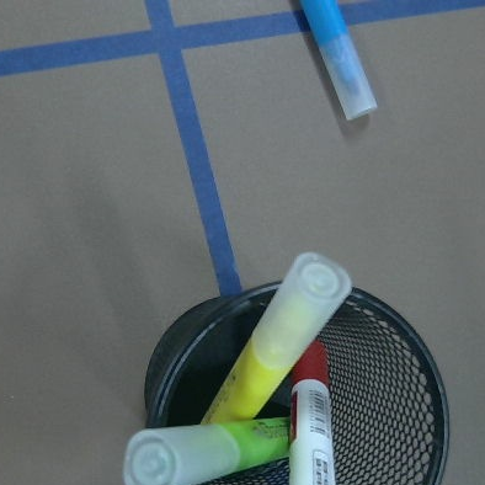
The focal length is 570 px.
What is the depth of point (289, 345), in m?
0.160
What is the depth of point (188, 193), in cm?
24.8
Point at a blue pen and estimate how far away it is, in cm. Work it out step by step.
Location: (324, 17)
Edge pixels: (324, 60), (355, 48)
Apparent size = √((355 - 324)² + (60 - 48)²) = 33 px
Actual size ≈ 1.5 cm
Depth = focal length × actual size / apparent size = 570 × 1.5 / 33 = 25.9 cm
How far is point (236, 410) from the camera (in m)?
0.186
